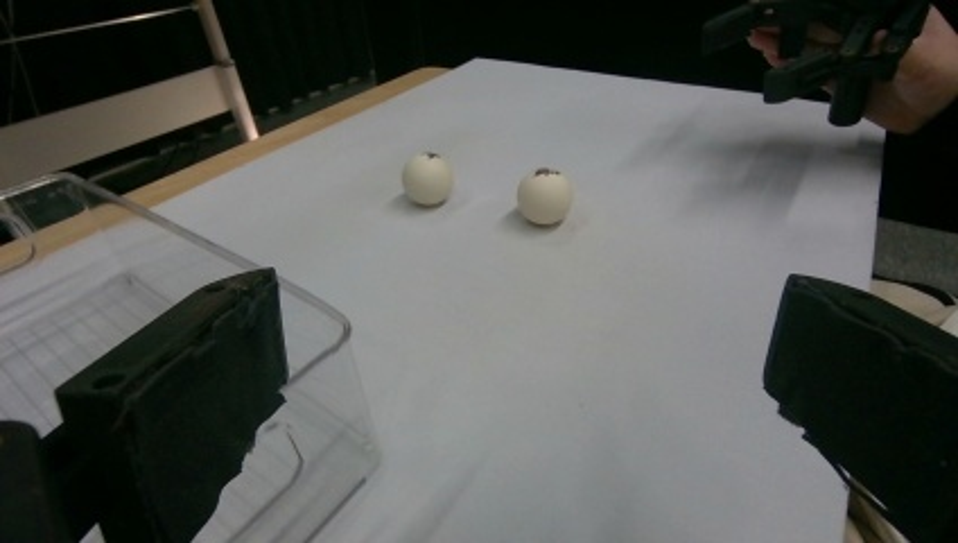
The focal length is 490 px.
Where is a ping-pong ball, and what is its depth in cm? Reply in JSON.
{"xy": [428, 173], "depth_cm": 36.8}
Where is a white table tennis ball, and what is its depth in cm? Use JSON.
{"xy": [543, 197], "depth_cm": 33.7}
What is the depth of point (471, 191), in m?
0.405
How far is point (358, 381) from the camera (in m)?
0.182
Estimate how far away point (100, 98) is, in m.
1.368
